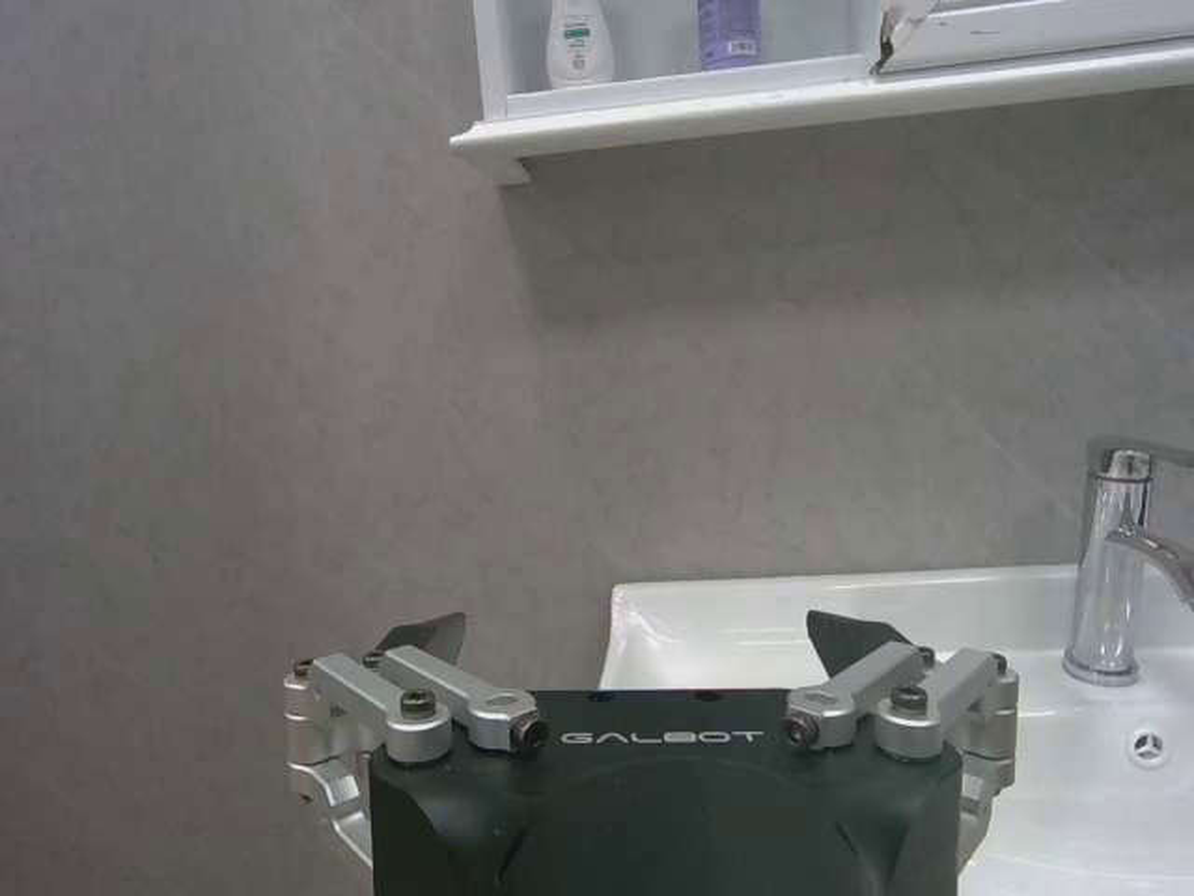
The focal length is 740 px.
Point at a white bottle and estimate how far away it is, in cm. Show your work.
Pixel: (579, 36)
Edges: (547, 43), (610, 43)
Span in the image = 610 − 547 = 63 px
True span ≈ 4.6 cm
Distance = focal length × true span ÷ span in the image = 740 × 4.6 ÷ 63 = 54.0 cm
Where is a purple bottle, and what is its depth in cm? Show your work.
Pixel: (743, 45)
Edges: (700, 35), (760, 35)
Span in the image = 760 − 700 = 60 px
True span ≈ 4.3 cm
Distance = focal length × true span ÷ span in the image = 740 × 4.3 ÷ 60 = 53.0 cm
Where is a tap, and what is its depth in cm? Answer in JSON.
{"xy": [1122, 546], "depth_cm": 54.6}
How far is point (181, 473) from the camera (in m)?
0.73
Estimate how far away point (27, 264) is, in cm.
71.2
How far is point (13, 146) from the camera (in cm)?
69.4
